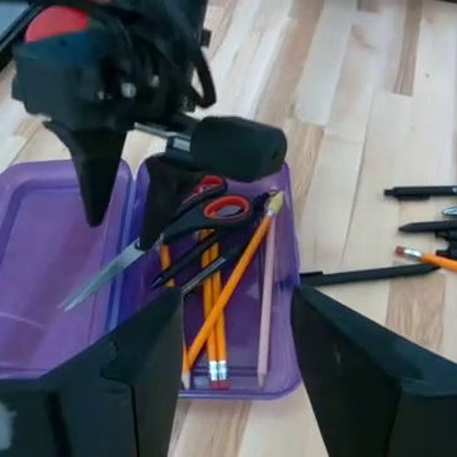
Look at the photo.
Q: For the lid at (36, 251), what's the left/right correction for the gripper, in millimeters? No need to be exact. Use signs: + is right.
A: -165
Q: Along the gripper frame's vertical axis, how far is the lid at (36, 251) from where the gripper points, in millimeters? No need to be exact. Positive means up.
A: -90
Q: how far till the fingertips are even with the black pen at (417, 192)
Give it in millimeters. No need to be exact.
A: 293
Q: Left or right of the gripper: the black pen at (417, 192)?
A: right
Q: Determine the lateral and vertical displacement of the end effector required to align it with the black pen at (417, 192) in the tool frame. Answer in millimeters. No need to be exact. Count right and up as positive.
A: [197, -44]
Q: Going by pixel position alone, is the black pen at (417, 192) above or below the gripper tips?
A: above
